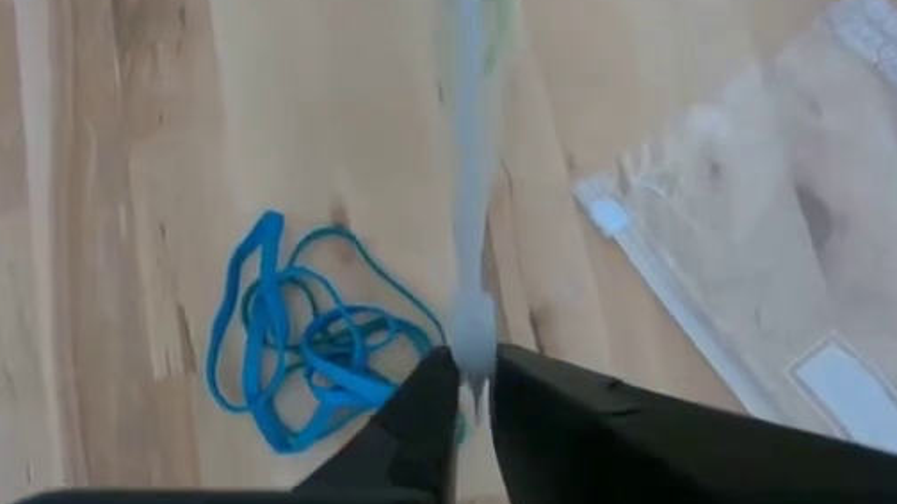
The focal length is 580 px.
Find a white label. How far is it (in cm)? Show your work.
Position in the image: (849, 390)
Opposite edges: (840, 425), (885, 384)
Apparent size = sqrt((885 - 840)**2 + (425 - 384)**2) = 61 px
Actual size ~ 2.3 cm
Depth = focal length * actual size / apparent size = 580 * 2.3 / 61 = 21.9 cm
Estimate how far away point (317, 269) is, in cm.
23.0
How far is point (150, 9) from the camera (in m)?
0.252
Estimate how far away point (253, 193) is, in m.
0.236
